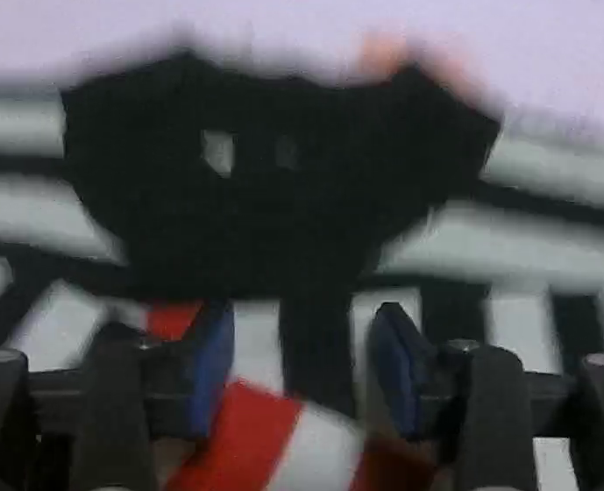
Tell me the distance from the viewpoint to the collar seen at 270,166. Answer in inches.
8 in
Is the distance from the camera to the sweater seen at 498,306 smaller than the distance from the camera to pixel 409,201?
Yes
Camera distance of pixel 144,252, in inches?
7 in
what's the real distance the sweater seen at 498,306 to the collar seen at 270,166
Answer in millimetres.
88 mm
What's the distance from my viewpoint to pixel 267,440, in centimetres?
14 cm
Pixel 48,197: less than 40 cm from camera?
Yes
